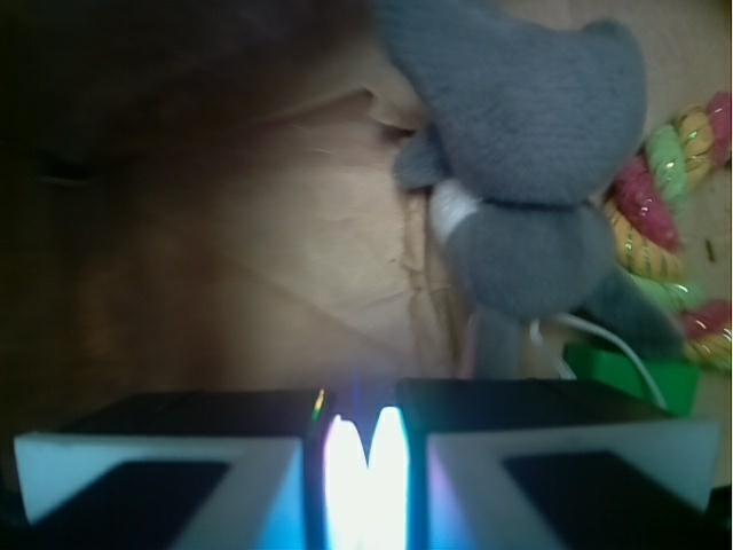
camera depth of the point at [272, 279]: 105 mm
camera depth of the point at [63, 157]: 89 mm
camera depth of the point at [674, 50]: 89 mm
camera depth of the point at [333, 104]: 100 mm
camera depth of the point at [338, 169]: 101 mm
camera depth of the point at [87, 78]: 78 mm
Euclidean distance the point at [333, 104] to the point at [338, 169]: 17 mm
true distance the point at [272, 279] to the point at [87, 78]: 64 mm
